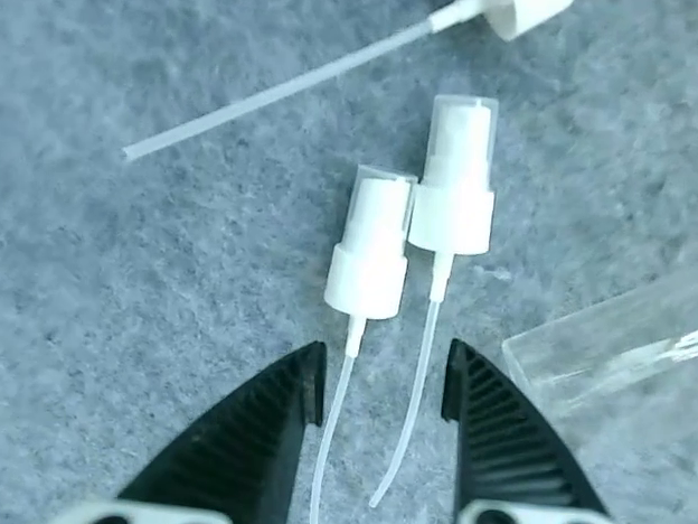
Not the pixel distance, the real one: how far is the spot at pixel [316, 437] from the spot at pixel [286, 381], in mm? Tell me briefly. distance from the spot at pixel [316, 437] to the spot at pixel [286, 381] is roughly 76 mm
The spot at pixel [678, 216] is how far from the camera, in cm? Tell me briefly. The distance from the camera to the spot at pixel [678, 216] is 15.3 cm.
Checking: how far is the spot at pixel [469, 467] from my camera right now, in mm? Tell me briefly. The z-distance from the camera to the spot at pixel [469, 467] is 86 mm.
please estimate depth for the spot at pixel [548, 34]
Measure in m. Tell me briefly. The camera sees the spot at pixel [548, 34] at a depth of 0.139 m.
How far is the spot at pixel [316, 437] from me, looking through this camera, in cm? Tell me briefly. The distance from the camera to the spot at pixel [316, 437] is 18.1 cm.
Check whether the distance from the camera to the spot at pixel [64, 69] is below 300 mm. yes
